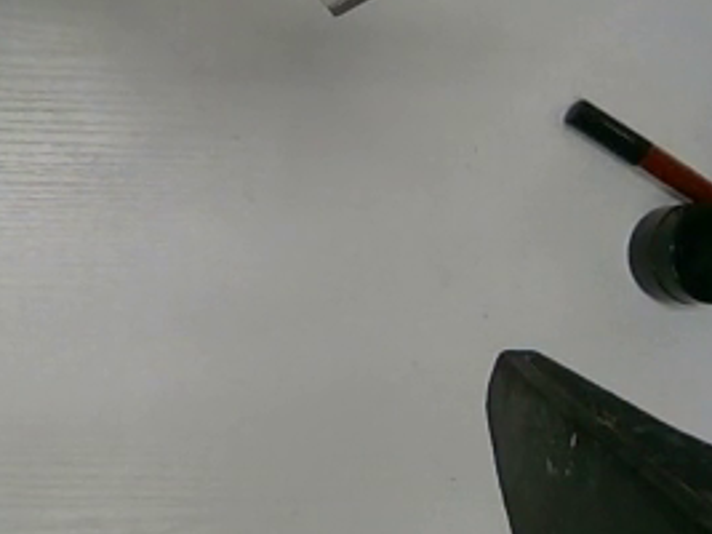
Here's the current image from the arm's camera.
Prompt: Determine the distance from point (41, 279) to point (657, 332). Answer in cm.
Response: I get 28 cm.

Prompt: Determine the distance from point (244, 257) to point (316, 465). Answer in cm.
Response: I get 9 cm.

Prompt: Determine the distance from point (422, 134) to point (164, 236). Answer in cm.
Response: I get 12 cm.

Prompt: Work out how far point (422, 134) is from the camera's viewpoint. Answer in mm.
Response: It's about 467 mm away.

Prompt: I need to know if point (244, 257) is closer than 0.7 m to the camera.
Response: yes

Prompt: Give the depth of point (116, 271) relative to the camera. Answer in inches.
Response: I'd estimate 17 in.

